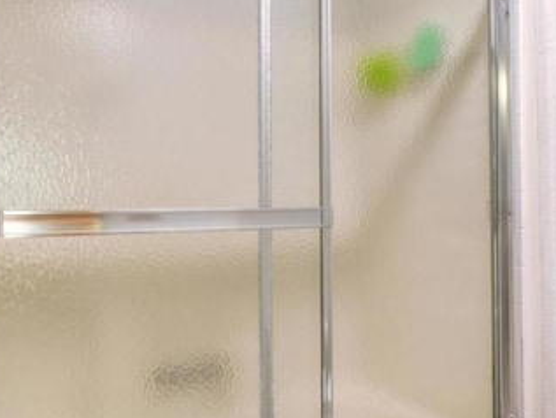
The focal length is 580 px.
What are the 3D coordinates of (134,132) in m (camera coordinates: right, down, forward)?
(-0.31, -0.17, 1.32)

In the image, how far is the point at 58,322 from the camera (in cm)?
127

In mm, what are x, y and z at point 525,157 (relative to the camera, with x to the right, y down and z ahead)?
(739, -155, 1658)

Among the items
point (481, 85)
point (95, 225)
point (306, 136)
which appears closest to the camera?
point (95, 225)

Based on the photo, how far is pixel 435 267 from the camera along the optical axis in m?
1.71

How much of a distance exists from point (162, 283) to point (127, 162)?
0.91 ft

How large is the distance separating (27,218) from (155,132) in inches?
12.8

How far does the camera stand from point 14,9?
1198 millimetres

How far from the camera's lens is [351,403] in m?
1.53

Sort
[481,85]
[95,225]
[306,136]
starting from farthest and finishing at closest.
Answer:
[481,85] > [306,136] > [95,225]

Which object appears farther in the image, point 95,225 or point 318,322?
point 318,322

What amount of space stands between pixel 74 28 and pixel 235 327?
74cm

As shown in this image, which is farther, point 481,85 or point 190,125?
point 481,85

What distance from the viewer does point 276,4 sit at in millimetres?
1414

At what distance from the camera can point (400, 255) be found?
5.44ft

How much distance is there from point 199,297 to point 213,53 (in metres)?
0.56

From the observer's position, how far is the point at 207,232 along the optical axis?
1.35 metres

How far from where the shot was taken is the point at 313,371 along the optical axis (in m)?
1.45

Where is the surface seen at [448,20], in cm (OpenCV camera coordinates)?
(51, -56, 169)

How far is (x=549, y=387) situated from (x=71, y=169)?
1.40m

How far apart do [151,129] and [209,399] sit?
2.08ft

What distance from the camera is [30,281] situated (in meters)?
1.23

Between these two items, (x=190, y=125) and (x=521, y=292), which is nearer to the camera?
(x=190, y=125)
